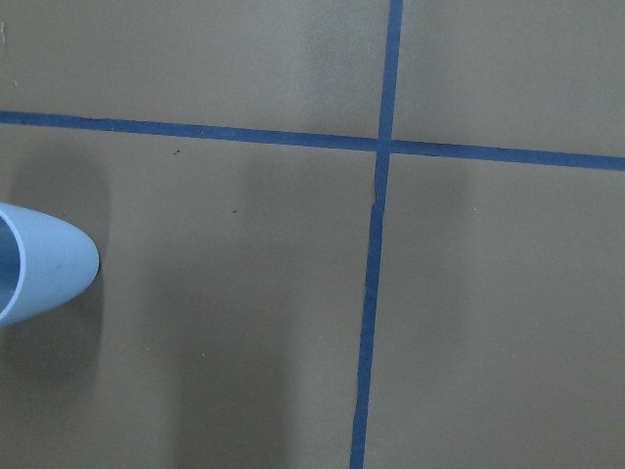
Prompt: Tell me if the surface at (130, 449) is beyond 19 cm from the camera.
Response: Yes

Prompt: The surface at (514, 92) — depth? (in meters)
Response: It's roughly 0.344 m from the lens.

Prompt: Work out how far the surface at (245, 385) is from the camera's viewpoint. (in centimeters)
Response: It's about 34.4 cm away.

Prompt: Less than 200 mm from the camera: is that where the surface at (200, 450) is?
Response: No

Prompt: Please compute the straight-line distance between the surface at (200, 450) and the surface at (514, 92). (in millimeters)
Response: It's about 363 mm.

